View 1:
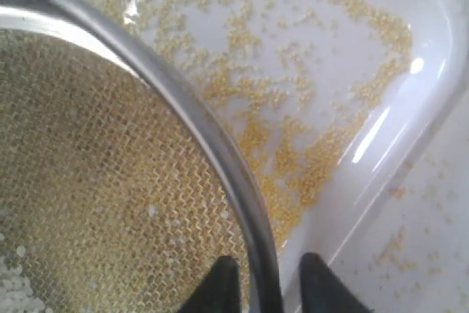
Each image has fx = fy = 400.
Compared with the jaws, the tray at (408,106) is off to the right.
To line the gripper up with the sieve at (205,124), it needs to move 20 mm left.
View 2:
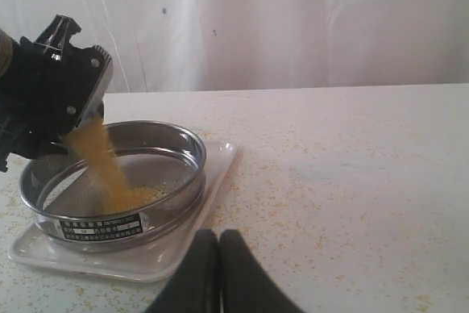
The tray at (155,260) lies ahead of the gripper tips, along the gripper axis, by 219 mm.
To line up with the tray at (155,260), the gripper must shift left.
